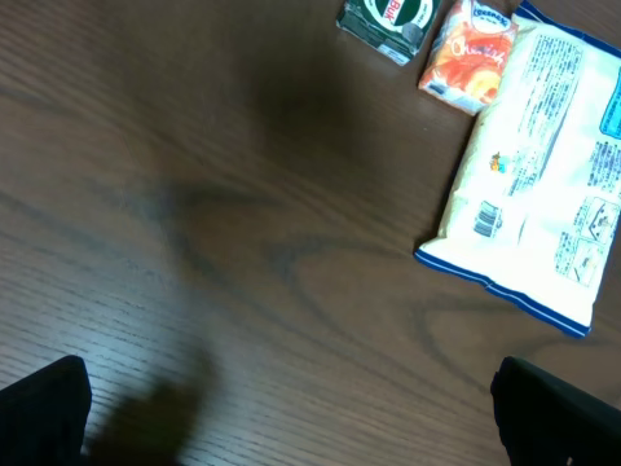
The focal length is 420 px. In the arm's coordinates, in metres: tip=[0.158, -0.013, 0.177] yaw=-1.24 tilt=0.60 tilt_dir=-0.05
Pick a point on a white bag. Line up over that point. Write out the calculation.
White bag: at (522, 241)
Going straight down, the gripper lands at: (214, 310)
Offset right in the image ≈ 0.208 m
Offset up in the image ≈ 0.049 m
Image right, in the arm's axes = (cos(yaw), sin(yaw)) = (cos(-1.24), sin(-1.24)) = (0.325, -0.946)
Image up, in the arm's axes = (-sin(yaw), cos(yaw)) = (0.946, 0.325)
Move = offset right × image right + offset up × image up = 0.208 × (0.325, -0.946) + 0.049 × (0.946, 0.325) = (0.114, -0.181) m
New position = tip + move = (0.158, -0.013) + (0.114, -0.181) = (0.272, -0.194) m
Distance to move = √(0.114² + (-0.181)²) = 0.214 m
Lined up already (within 0.02 m)? 0.214 ≥ 0.02, so no
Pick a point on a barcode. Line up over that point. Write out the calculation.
Barcode: at (487, 219)
Going straight down, the gripper lands at: (214, 310)
Offset right in the image ≈ 0.185 m
Offset up in the image ≈ 0.064 m
Image right, in the arm's axes = (cos(yaw), sin(yaw)) = (cos(-1.24), sin(-1.24)) = (0.325, -0.946)
Image up, in the arm's axes = (-sin(yaw), cos(yaw)) = (0.946, 0.325)
Move = offset right × image right + offset up × image up = 0.185 × (0.325, -0.946) + 0.064 × (0.946, 0.325) = (0.121, -0.154) m
New position = tip + move = (0.158, -0.013) + (0.121, -0.154) = (0.279, -0.167) m
Distance to move = √(0.121² + (-0.154)²) = 0.196 m
Lined up already (within 0.02 m)? 0.196 ≥ 0.02, so no
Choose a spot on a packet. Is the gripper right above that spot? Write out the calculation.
Packet: at (472, 44)
Going straight down, the gripper lands at: (214, 310)
Offset right in the image ≈ 0.175 m
Offset up in the image ≈ 0.190 m
Image right, in the arm's axes = (cos(yaw), sin(yaw)) = (cos(-1.24), sin(-1.24)) = (0.325, -0.946)
Image up, in the arm's axes = (-sin(yaw), cos(yaw)) = (0.946, 0.325)
Move = offset right × image right + offset up × image up = 0.175 × (0.325, -0.946) + 0.190 × (0.946, 0.325) = (0.237, -0.104) m
New position = tip + move = (0.158, -0.013) + (0.237, -0.104) = (0.395, -0.117) m
Distance to move = √(0.237² + (-0.104)²) = 0.259 m
Lined up (within 0.02 m)? 0.259 ≥ 0.02, so no
